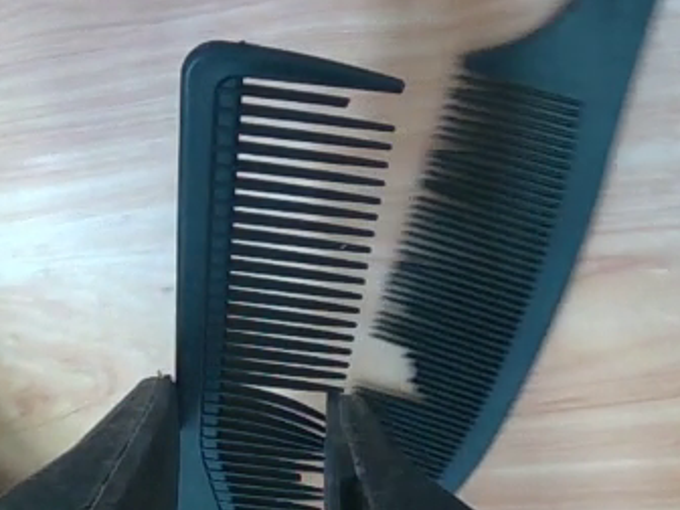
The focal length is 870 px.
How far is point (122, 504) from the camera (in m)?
0.093
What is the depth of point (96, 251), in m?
0.208
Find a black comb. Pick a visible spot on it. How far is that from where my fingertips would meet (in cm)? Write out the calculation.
Where the fingertips would meet: at (251, 404), depth ≈ 14.9 cm
Black comb: at (513, 177), depth ≈ 17.4 cm
Forward = object depth - fingertip depth = 17.4 - 14.9 = 2.5 cm
Right of the fingertips ≈ 5.1 cm
Down from the fingertips ≈ -4.2 cm
Straight-line distance = √(forward² + right² + down²) = √(2.5² + 5.1² + (-4.2)²) = 7.1 cm
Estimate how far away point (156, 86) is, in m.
0.184
